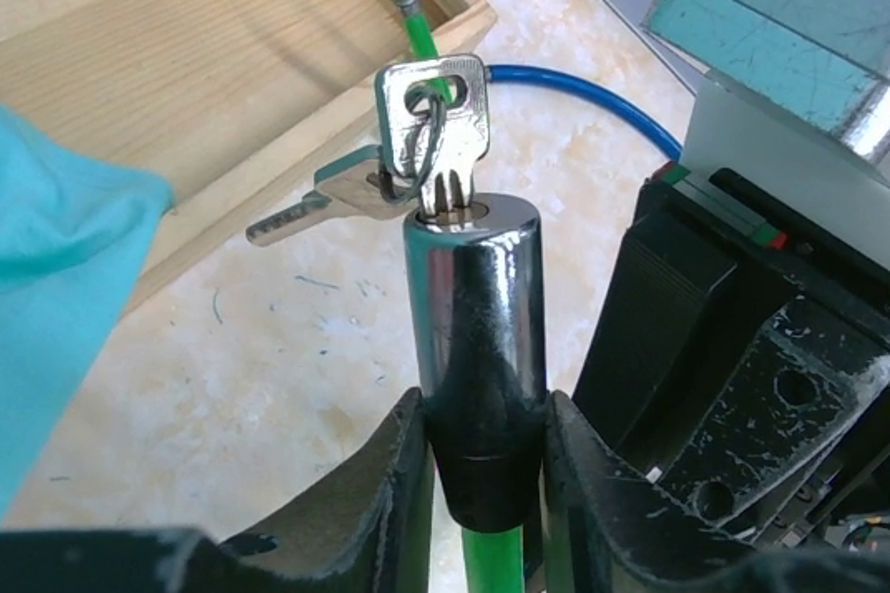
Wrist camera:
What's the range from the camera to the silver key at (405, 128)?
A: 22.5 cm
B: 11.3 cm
B

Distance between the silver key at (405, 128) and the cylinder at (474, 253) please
2.3 cm

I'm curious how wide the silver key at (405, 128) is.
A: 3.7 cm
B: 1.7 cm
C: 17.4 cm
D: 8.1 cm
B

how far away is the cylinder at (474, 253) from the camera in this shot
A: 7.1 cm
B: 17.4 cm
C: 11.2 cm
C

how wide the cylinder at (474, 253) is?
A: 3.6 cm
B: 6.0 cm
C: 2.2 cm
C

